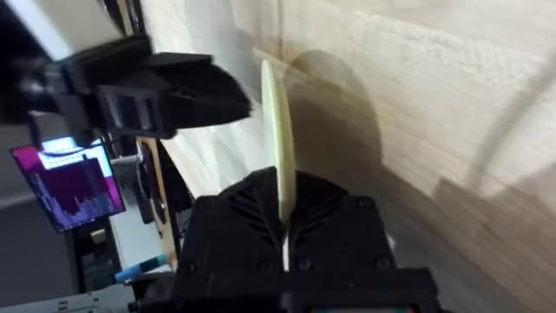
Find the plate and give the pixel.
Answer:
(275,122)

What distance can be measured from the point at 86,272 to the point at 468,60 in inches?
107.14

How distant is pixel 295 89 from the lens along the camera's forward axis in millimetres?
228

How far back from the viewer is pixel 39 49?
0.248 metres

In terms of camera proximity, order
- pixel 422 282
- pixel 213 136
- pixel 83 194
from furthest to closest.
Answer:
1. pixel 83 194
2. pixel 213 136
3. pixel 422 282

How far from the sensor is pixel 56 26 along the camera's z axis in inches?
8.54

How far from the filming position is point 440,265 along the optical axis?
6.30 inches

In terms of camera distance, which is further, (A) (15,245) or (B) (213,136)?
(A) (15,245)

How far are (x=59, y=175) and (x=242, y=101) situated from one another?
193.8 centimetres

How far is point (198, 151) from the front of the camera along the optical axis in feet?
1.675

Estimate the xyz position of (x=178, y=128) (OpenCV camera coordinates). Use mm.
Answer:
(-72, -17, 221)

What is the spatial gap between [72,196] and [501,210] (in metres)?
2.187

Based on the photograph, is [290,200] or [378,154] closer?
[290,200]

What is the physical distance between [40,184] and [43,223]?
662 millimetres

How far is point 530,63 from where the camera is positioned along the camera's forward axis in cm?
10.5

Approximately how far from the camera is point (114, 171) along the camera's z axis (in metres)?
1.979

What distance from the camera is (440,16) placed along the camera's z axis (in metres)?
0.126

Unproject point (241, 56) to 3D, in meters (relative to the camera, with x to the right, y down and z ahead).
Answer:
(-0.036, -0.086, 0.287)
